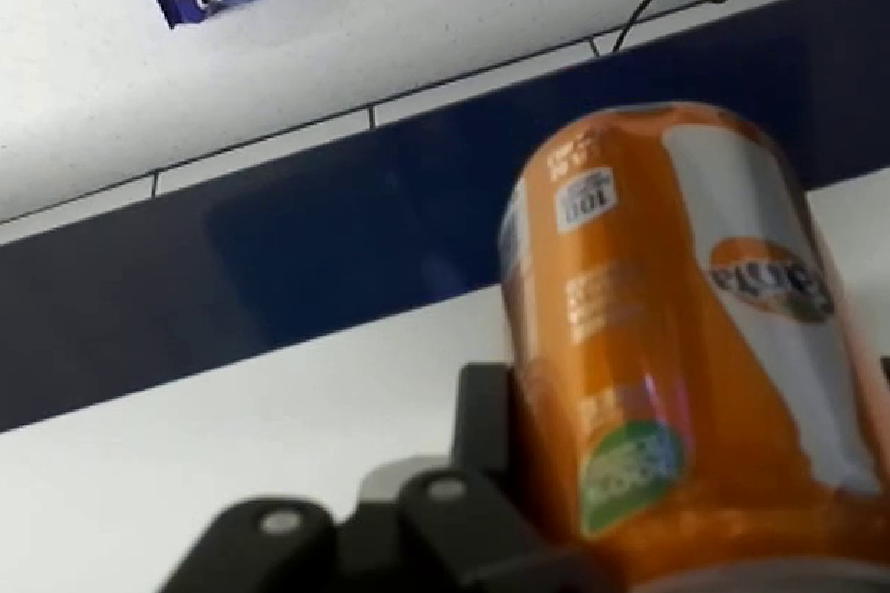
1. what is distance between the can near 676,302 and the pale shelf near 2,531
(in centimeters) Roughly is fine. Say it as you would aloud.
eighteen centimetres
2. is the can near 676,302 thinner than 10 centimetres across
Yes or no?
yes
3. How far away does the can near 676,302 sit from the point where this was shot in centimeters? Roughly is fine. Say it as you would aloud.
fourteen centimetres
